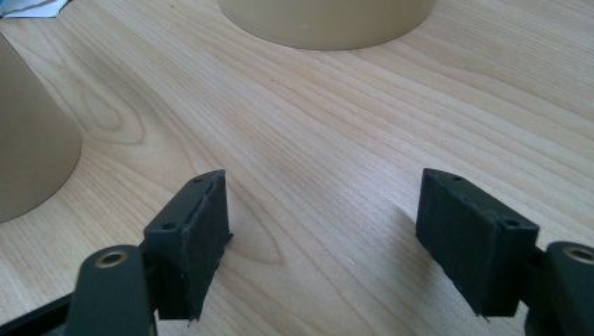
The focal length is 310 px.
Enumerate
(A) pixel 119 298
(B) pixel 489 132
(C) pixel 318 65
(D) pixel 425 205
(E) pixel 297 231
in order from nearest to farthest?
(A) pixel 119 298
(D) pixel 425 205
(E) pixel 297 231
(B) pixel 489 132
(C) pixel 318 65

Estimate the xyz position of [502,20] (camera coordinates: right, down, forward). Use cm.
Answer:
(11.3, -8.1, 16.5)

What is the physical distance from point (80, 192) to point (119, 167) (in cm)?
1.6

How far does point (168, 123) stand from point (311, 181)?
2.62 inches

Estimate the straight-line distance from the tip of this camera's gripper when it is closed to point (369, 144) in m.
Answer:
0.03

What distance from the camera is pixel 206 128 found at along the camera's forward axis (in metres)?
0.13

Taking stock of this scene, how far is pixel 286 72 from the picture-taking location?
0.477 ft

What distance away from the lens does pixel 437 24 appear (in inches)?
6.44

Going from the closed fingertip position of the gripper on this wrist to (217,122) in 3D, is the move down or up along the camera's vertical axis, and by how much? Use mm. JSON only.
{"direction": "up", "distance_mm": 26}

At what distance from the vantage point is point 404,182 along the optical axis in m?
0.12

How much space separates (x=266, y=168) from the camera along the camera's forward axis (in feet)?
0.39

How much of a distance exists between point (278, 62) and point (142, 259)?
11.5 centimetres

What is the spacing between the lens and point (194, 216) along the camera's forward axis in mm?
67

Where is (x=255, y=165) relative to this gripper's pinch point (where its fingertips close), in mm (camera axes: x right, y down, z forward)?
(-25, -7, 7)

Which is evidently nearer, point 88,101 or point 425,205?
point 425,205

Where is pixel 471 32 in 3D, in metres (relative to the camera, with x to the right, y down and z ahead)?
(0.093, -0.071, 0.160)

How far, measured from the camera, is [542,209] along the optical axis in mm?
109

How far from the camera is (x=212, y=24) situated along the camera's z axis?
0.17m

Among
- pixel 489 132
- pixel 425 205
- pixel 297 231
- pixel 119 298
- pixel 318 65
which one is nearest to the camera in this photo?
pixel 119 298

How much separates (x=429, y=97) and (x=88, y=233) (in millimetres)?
147

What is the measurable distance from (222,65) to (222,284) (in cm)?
10.2

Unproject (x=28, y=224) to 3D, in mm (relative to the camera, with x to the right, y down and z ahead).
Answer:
(-95, 20, 107)

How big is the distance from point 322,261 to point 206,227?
4.4cm

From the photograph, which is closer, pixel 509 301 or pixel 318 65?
pixel 509 301

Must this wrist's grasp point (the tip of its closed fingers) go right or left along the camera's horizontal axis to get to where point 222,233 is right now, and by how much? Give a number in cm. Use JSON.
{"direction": "left", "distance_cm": 3.1}

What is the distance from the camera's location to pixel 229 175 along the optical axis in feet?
0.38
